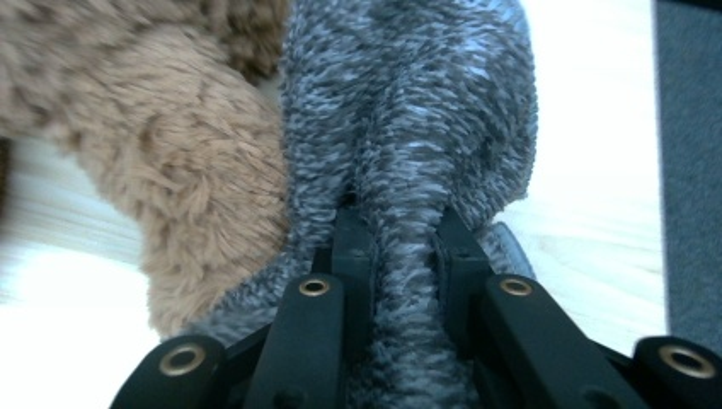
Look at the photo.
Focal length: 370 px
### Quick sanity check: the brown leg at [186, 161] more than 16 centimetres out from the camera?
No

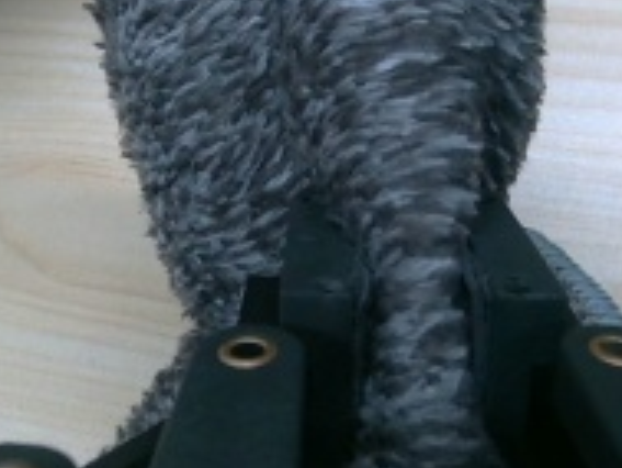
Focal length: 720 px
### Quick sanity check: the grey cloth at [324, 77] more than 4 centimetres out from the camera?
Yes

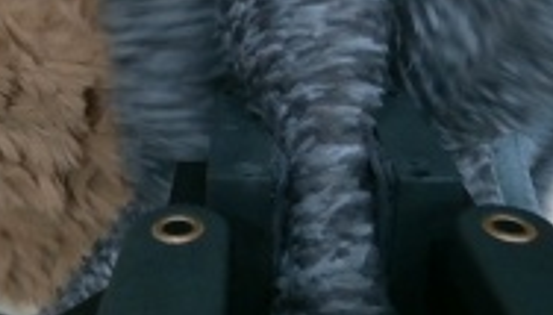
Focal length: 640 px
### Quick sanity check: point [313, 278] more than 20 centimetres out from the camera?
No

